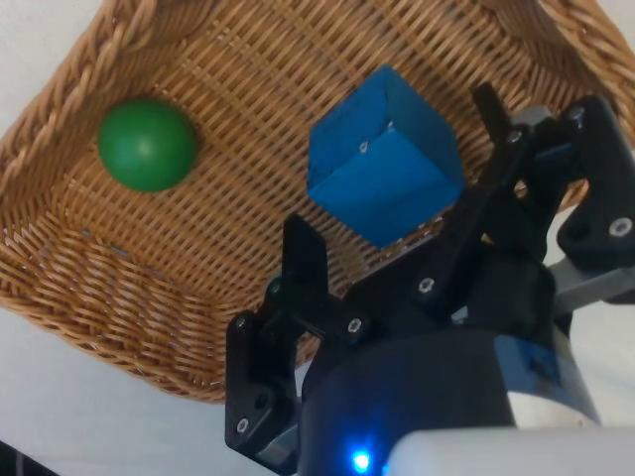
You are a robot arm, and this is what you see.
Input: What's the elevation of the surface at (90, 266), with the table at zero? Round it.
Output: Approx. 0.03 meters
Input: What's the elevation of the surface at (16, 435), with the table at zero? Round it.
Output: Approx. 0.00 meters
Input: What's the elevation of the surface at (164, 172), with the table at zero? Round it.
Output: Approx. 0.05 meters
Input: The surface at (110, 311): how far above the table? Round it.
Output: Approx. 0.04 meters
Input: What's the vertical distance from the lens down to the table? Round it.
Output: Approx. 0.27 meters
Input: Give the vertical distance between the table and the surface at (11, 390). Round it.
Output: Approx. 0.00 meters
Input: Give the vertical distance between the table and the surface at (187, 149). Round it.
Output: Approx. 0.04 meters
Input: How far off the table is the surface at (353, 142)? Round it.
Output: Approx. 0.06 meters
